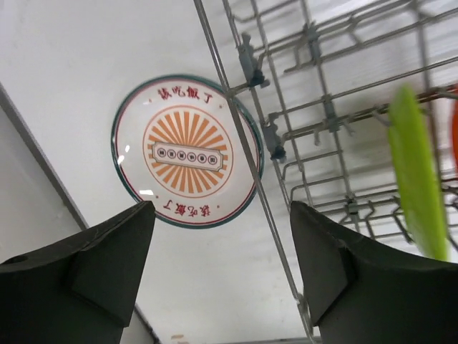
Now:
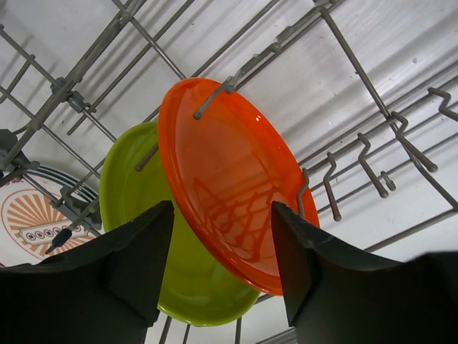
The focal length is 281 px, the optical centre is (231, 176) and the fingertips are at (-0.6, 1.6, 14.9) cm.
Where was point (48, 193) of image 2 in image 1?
[212, 118]
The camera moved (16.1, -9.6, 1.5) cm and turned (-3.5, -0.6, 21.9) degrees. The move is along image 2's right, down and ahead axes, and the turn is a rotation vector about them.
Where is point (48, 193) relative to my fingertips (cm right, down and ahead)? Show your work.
In image 1: (212, 118)
Lens distortion: small
Corrected for the turn = (212, 118) rotated by (3.5, 0.6, -21.9) degrees = (191, 111)
Shift in x = 191 - 48 = 143 px
Pixels from centre = 191 - 231 = -40 px
Depth = (focal length × move right - pixels from centre × move ahead) / shift = (281 × 16.1 - (-40) × 1.5) / 143 = (4524.1 - (-60)) / 143 = 4584.1 / 143 = 32.1 cm
Right of the camera ≈ -21.2 cm
Down from the camera ≈ 2.1 cm
From the fingertips = (right, down, depth) - fingertips = (-21.2, 2.1, 32.1) - (-0.6, 1.6, 14.9) = (-20.6, 0.5, 17.2) cm
Would the fingertips close on that exact spot? no
